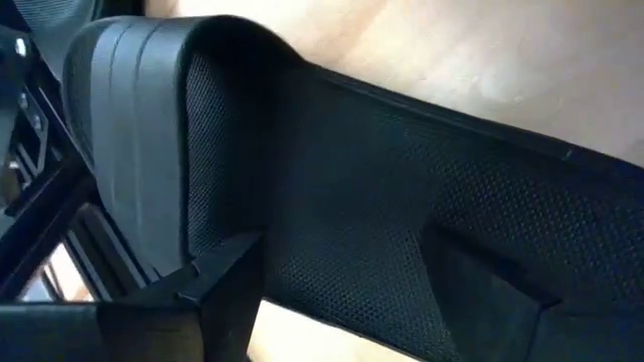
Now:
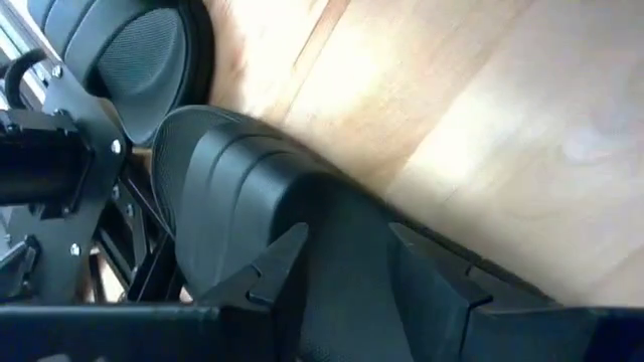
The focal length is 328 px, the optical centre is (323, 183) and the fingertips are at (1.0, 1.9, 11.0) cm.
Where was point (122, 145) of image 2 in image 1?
[27, 45]
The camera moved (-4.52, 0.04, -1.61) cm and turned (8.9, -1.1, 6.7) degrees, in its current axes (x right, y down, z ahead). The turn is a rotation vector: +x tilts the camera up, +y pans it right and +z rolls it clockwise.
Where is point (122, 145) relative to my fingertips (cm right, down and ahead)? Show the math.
In image 1: (27, 45)
Lens distortion: small
Without the rotation = (27, 45) rotated by (-8.9, 1.1, -6.7) degrees = (40, 136)
Shift in x = 40 - 122 = -82 px
Pixels from centre = 40 - 323 = -283 px
Depth = (focal length * move right - pixels from centre * move ahead) / shift = (328 * (-4.52) - (-283) * (-1.61)) / (-82) = (-1482.56 - 455.63) / (-82) = -1938.19 / (-82) = 23.6 cm
Right of the camera ≈ -14.7 cm
Down from the camera ≈ -2.8 cm
From the fingertips = (right, down, depth) - fingertips = (-14.7, -2.8, 23.6) - (1.0, 1.9, 11.0) = (-15.7, -4.7, 12.6) cm
Is that point where the fingertips would close? no
